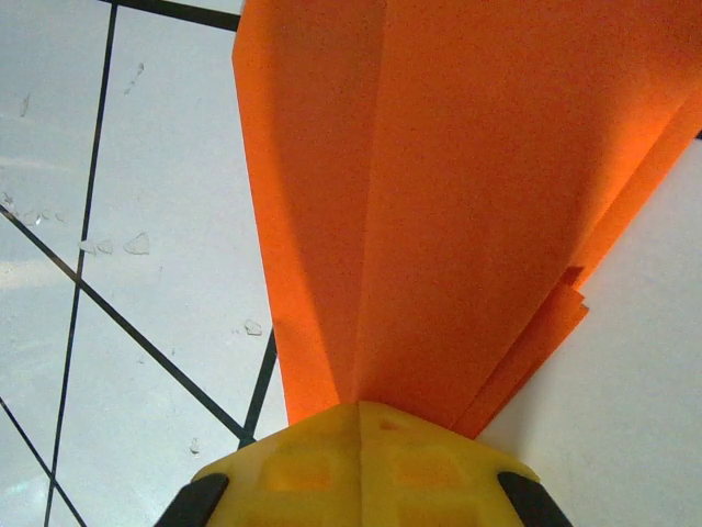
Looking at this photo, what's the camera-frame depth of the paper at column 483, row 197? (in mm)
about 71 millimetres

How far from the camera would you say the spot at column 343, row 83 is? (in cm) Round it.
about 9 centimetres

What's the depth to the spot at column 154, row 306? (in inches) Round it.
about 5 inches

